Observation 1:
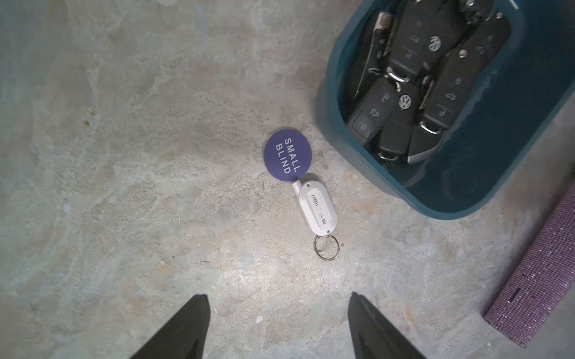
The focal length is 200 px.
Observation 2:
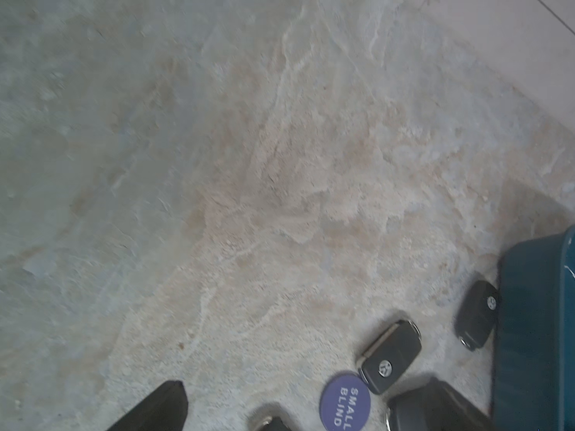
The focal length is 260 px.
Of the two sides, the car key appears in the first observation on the right.
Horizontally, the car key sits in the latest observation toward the right.
